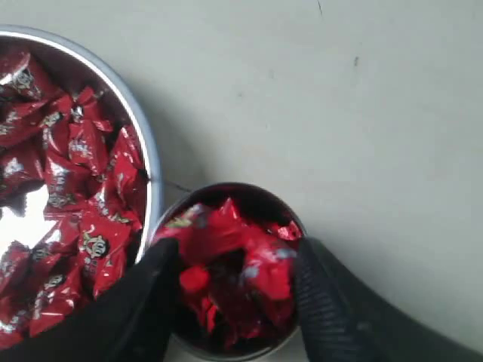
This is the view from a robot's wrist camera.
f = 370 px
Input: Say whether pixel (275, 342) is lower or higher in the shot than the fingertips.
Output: lower
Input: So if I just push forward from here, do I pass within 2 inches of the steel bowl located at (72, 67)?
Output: no
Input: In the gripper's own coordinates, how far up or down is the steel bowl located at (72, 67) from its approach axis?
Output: 1.9 inches up
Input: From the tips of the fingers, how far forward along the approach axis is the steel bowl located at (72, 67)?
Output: 5.4 inches
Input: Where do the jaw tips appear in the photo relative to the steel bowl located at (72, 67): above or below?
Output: below
